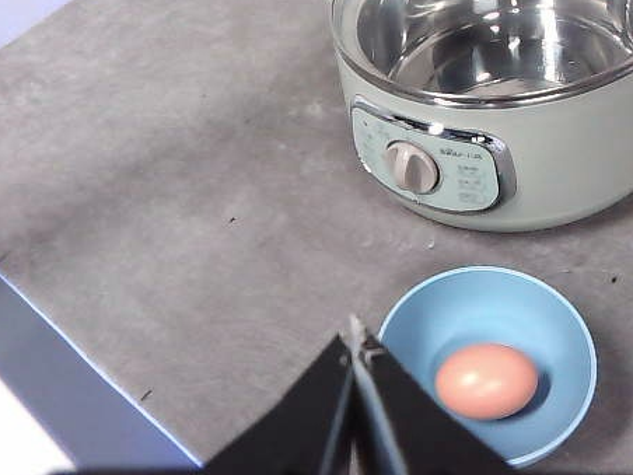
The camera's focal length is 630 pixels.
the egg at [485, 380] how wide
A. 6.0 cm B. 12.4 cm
A
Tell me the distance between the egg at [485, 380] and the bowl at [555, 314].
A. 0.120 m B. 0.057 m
B
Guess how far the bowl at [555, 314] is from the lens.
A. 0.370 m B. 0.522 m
A
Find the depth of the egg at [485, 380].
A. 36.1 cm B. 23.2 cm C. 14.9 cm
A
